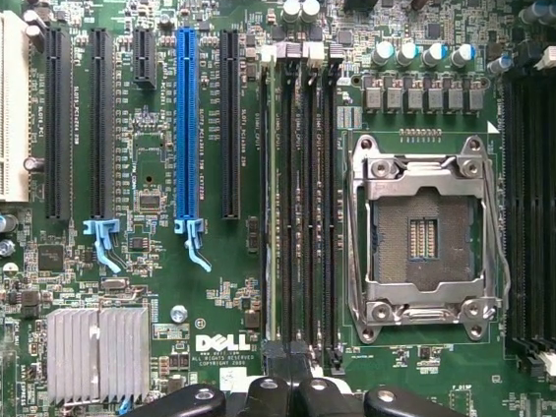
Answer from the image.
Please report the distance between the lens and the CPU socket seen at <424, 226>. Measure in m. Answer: 0.196m
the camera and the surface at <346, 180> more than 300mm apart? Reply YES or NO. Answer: NO
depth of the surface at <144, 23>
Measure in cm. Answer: 18.8cm
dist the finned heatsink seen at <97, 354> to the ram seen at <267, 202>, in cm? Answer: 10.8cm
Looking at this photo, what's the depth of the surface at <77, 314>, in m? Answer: 0.177m
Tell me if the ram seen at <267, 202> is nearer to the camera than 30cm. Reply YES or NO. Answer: YES
